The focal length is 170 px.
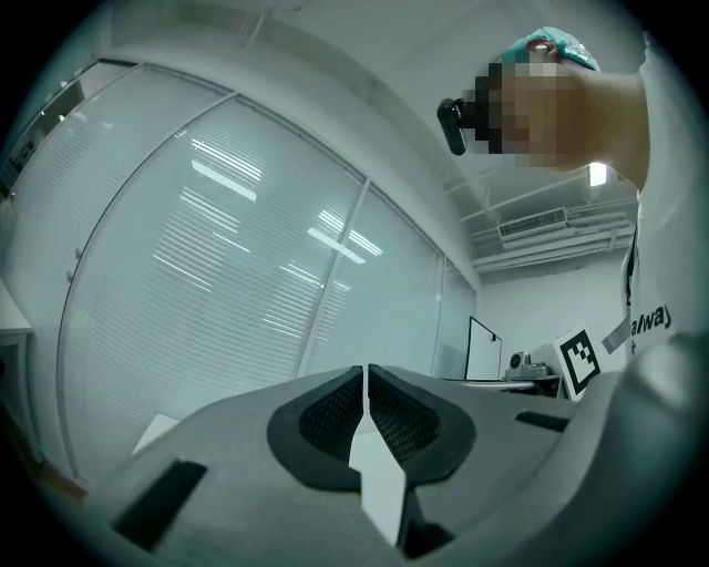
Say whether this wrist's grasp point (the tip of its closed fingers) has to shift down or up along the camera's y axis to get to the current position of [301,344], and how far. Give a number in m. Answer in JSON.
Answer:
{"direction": "down", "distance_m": 0.223}

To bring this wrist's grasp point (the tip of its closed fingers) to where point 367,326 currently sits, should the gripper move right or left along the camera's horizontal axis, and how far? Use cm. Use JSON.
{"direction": "right", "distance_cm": 5.2}

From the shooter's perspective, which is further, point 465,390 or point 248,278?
point 248,278

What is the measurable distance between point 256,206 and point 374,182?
0.828 m

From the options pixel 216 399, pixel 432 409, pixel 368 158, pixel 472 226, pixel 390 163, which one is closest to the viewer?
pixel 432 409

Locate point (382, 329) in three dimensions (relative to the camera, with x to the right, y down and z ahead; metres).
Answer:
(0.157, 0.279, 0.977)

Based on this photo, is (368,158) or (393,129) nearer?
(368,158)

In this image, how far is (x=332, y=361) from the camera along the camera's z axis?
0.766m

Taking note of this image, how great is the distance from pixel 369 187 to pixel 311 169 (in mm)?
427

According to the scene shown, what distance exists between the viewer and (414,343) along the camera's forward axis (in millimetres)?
1137

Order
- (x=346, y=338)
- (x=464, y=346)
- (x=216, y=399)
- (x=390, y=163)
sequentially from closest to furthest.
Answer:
(x=216, y=399) < (x=346, y=338) < (x=390, y=163) < (x=464, y=346)

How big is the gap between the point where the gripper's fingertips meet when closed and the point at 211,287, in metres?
0.688

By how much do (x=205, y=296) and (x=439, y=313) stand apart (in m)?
1.591

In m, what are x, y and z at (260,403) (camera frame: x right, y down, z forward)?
(-0.045, 0.056, 0.062)

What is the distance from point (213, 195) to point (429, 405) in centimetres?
89.9

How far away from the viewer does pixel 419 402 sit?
64mm

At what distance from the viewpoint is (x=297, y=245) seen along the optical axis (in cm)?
74.9

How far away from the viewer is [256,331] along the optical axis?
1.959 feet

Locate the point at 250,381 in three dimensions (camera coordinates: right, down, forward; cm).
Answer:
(-42.2, 39.4, 54.7)

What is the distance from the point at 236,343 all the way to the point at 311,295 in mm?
380

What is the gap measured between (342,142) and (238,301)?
120.3 centimetres

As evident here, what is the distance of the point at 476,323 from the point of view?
1.255 metres

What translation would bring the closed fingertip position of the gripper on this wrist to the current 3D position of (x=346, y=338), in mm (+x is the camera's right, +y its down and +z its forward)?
(-61, 228, 716)

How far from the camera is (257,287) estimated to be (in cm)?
62.4

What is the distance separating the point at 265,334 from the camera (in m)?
0.616

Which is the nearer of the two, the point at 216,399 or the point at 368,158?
the point at 216,399

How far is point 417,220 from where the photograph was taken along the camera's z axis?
133.2 cm
